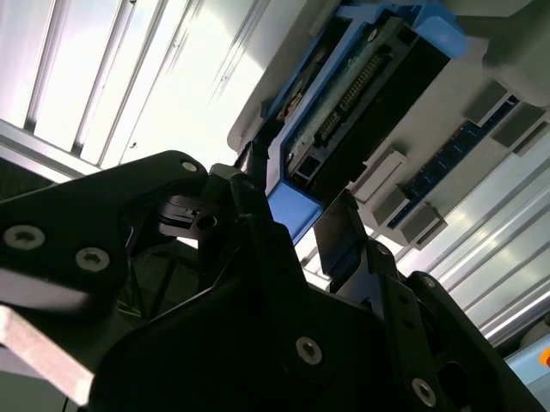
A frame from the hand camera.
Looking at this photo, would you say pixel <257, 70> is nearer to the camera than the disk at <369, 77>?
No
Pixel <167, 93> vs pixel <364, 40>: is the first one farther from the camera?
Yes
Tell me the distance between the camera and pixel <333, 235>.
13.6 centimeters
Could you check which is nearer to the camera, pixel <355, 280> or pixel <453, 161>?
Pixel <355, 280>
I want to know how far pixel <271, 150> is from the camera.
16.2 centimeters
Roughly how far is the disk at <369, 77> from pixel <364, 40> in the actual scene?
2.4 centimeters
Length of the straight line joining pixel <355, 280> and pixel <167, 93>?
22.7 centimeters
